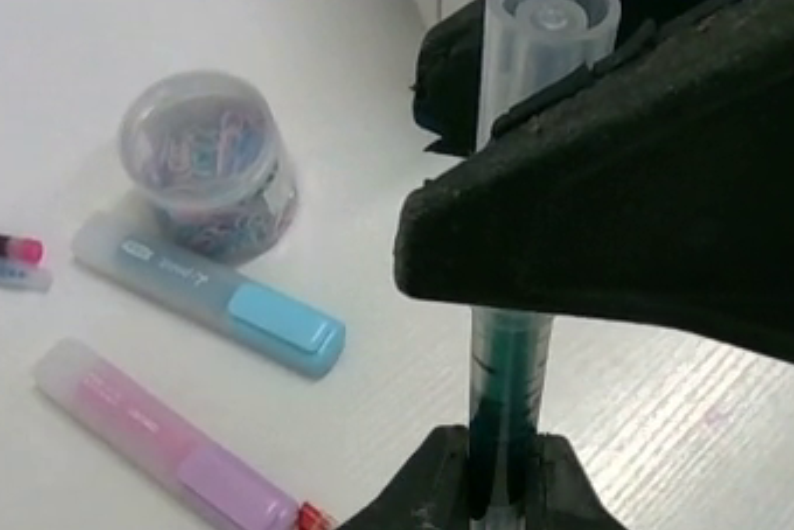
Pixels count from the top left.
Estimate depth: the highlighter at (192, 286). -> around 36.5 cm
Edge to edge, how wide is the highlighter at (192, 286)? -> around 2.3 cm
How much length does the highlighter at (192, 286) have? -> around 12.1 cm
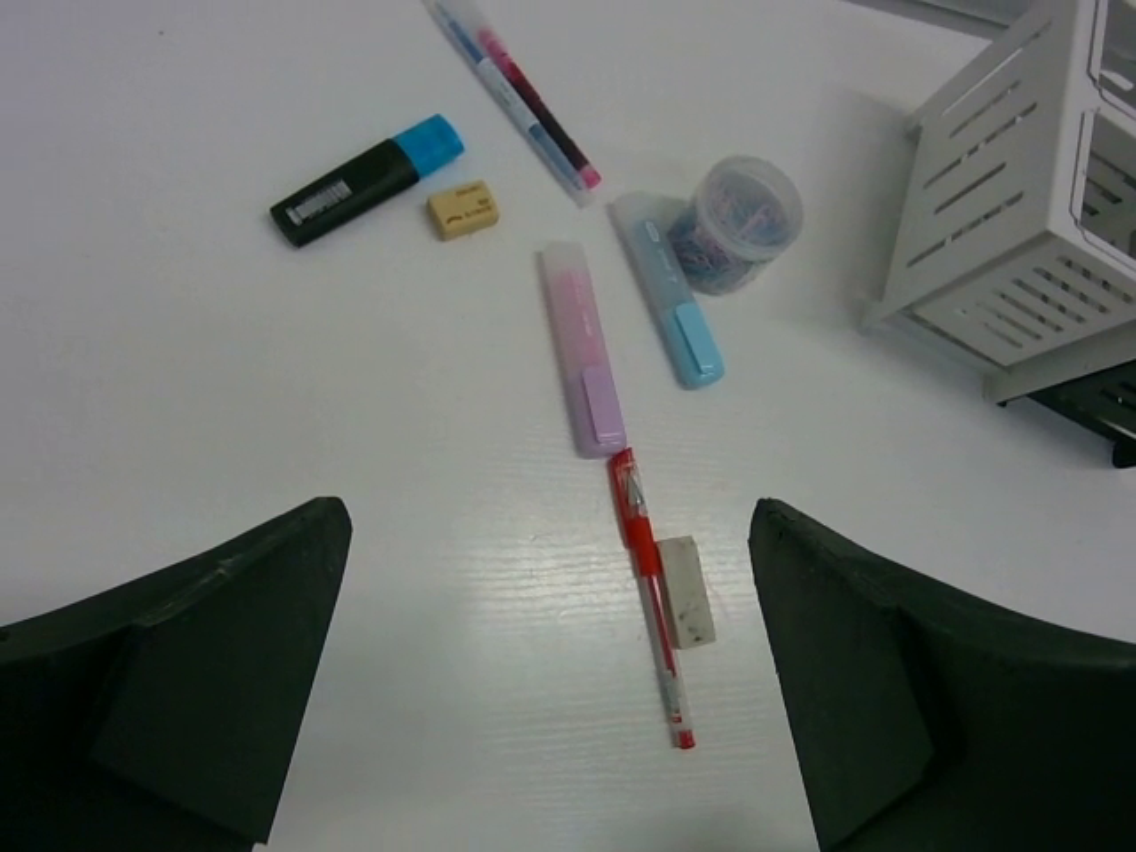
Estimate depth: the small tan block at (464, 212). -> around 36.1 cm
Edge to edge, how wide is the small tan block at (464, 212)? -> around 3.2 cm
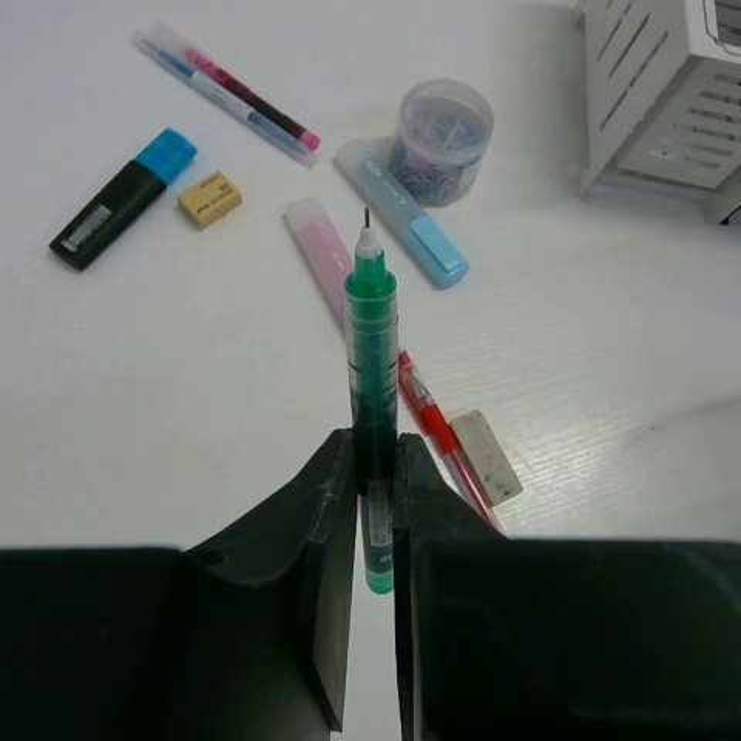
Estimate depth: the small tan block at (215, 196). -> around 36.7 cm
